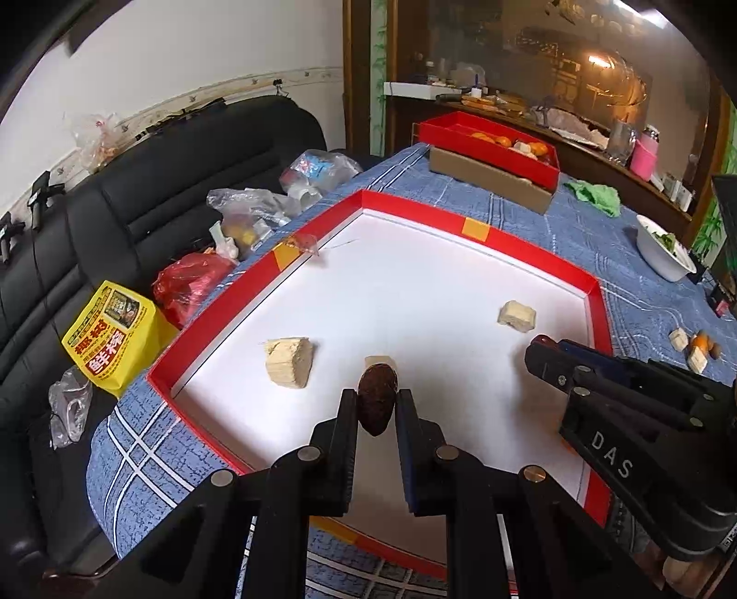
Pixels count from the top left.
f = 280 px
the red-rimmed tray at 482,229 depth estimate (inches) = 10
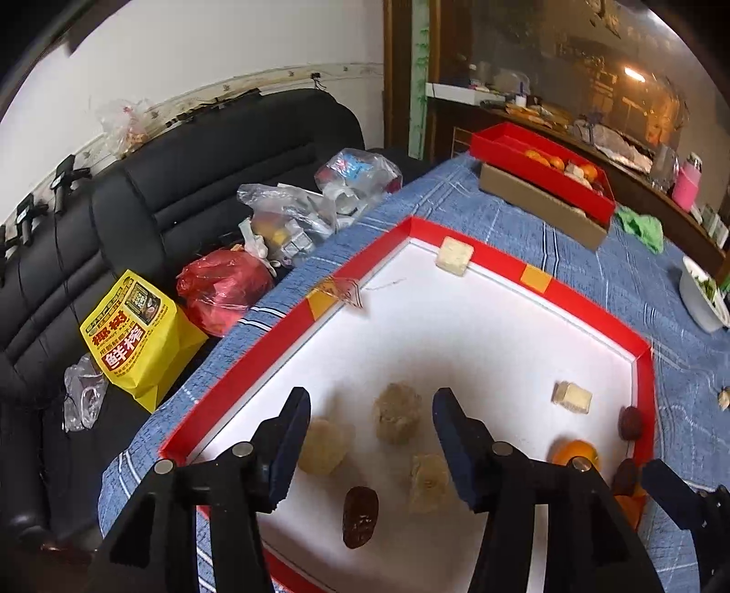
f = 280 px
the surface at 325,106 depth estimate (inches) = 33
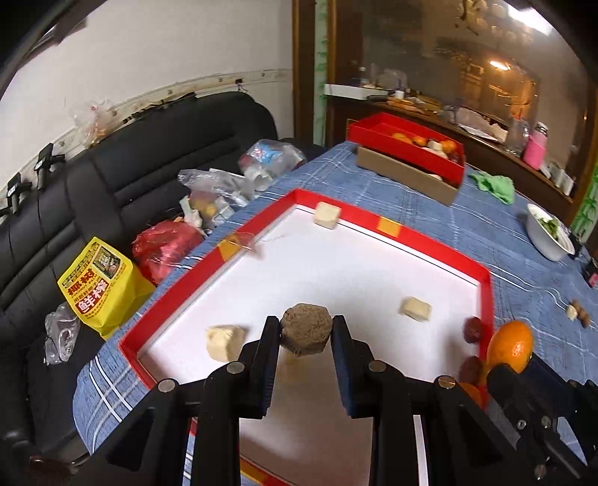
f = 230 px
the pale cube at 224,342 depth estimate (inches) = 5
